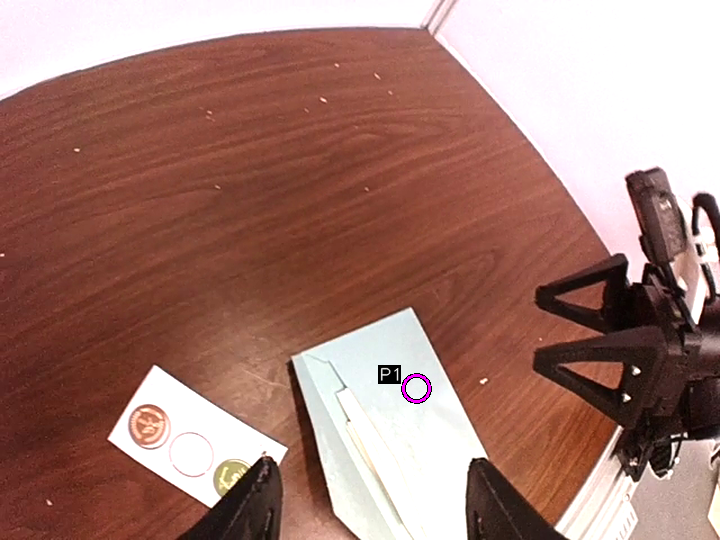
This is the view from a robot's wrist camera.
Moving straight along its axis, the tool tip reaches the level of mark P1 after eighteen centimetres.
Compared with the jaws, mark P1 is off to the right.
